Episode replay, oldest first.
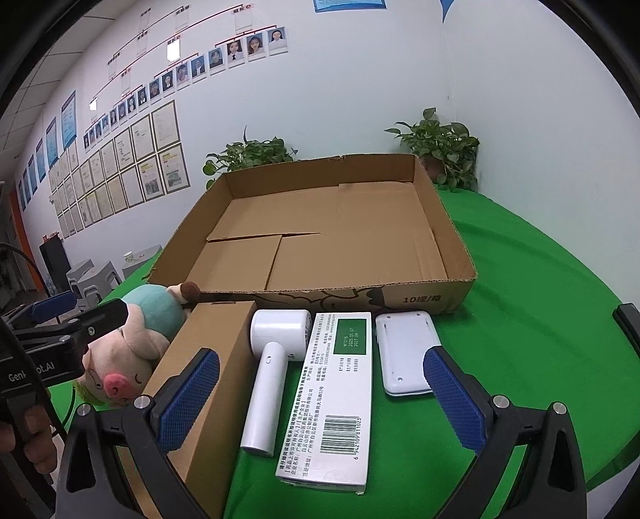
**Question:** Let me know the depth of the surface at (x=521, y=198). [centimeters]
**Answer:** 57.2 centimeters

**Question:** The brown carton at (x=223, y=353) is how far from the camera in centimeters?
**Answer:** 21.2 centimeters

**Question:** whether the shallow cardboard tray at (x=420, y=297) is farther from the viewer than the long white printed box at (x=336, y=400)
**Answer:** yes

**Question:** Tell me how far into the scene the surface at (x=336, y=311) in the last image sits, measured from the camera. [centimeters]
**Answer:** 30.1 centimeters

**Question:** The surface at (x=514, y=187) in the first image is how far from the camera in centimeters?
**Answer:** 60.1 centimeters

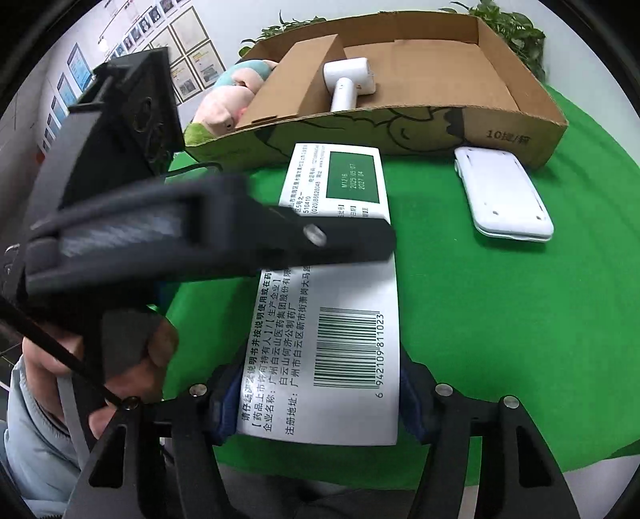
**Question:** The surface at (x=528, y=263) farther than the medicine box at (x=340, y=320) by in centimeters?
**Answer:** 3.2 centimeters

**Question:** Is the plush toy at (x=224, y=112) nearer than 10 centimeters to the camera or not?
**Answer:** no

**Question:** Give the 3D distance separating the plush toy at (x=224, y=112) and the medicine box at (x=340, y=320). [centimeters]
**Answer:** 30.4 centimeters

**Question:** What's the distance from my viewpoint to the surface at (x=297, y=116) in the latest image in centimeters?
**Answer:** 21.0 centimeters

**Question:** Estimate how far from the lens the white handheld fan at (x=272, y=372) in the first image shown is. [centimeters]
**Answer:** 22.0 centimeters

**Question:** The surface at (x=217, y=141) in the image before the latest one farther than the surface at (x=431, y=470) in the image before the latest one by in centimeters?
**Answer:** 111.6 centimeters

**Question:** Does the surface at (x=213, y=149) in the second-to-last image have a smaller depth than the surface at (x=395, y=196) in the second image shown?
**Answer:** no

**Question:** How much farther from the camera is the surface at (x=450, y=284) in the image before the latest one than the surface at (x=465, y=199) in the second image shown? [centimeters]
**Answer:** 9.1 centimeters

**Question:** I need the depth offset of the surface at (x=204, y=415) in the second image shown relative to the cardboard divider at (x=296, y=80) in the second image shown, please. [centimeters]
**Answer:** -17.8 centimeters

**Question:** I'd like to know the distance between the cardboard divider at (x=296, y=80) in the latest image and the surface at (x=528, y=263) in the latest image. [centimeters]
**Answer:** 32.2 centimeters

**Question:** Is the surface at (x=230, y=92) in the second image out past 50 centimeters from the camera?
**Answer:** no

